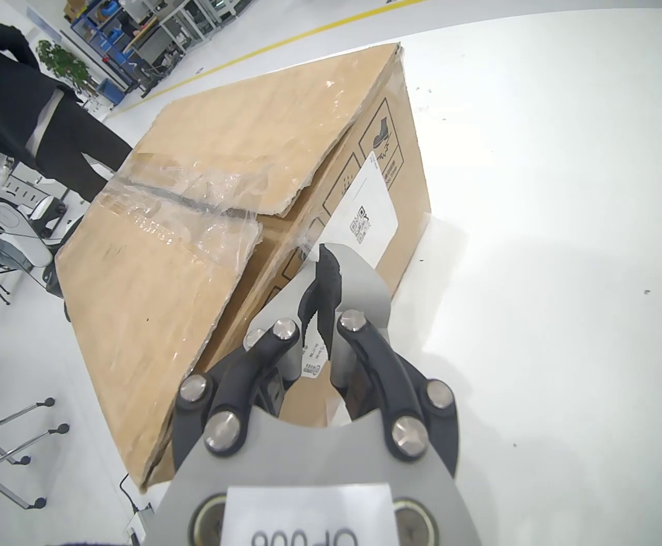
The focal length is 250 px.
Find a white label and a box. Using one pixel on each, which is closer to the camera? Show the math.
White label: at (355, 514), depth ≈ 4.4 cm
Box: at (217, 205), depth ≈ 14.4 cm
Compare the depths: 4.4 < 14.4
Closer to the camera: white label
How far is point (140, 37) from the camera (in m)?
3.917
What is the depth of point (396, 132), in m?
0.156
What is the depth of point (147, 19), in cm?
393.1
